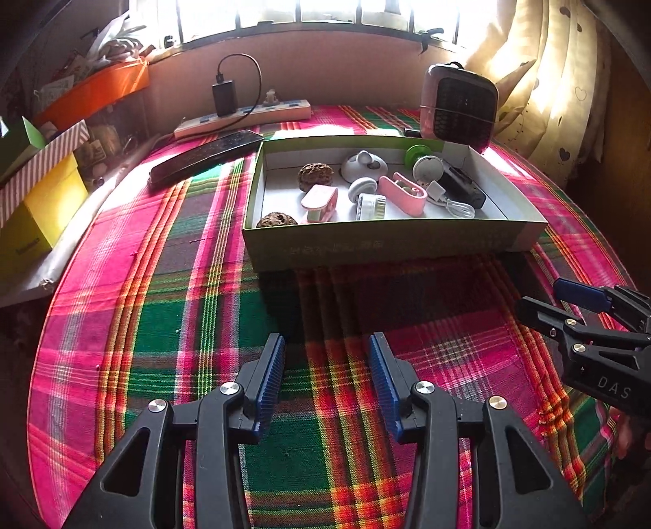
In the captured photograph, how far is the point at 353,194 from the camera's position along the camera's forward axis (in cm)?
18.6

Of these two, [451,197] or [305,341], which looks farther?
[451,197]

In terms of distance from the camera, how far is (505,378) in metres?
0.109

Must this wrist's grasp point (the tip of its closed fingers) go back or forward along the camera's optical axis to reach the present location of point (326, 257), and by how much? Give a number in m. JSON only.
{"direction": "forward", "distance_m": 0.023}

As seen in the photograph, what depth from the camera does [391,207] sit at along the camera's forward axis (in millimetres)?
201

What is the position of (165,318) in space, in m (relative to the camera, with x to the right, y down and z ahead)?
(-0.102, 0.027, 0.136)

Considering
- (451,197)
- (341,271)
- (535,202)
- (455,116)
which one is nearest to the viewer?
(341,271)

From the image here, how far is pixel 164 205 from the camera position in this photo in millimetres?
216

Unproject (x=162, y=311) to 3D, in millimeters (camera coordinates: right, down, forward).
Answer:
(-107, 23, 139)

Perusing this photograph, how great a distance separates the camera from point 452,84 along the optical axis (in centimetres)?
22.8

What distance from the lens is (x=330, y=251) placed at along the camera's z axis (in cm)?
15.0

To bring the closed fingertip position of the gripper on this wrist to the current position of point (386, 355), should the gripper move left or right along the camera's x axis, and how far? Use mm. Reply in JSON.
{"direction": "right", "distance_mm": 25}

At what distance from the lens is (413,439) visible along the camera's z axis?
0.064m

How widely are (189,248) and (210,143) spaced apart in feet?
0.719

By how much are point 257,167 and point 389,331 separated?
0.529 ft

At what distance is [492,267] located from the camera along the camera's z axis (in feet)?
0.533

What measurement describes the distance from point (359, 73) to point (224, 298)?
590mm

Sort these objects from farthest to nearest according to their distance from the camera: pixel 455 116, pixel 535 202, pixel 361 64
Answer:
pixel 361 64 → pixel 455 116 → pixel 535 202

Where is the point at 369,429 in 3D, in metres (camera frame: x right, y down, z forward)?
(0.021, 0.071, 0.100)

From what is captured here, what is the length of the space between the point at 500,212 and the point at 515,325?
0.136 metres

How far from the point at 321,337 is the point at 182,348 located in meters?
0.082

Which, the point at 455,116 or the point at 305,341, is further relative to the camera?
the point at 455,116

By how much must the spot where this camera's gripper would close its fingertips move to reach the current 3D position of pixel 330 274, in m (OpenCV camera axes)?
(0.003, -0.036, 0.027)

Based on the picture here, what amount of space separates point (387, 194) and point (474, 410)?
0.183m

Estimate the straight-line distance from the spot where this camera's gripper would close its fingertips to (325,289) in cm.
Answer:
3.4

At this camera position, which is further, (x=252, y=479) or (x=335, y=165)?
(x=335, y=165)

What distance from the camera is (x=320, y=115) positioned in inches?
15.86
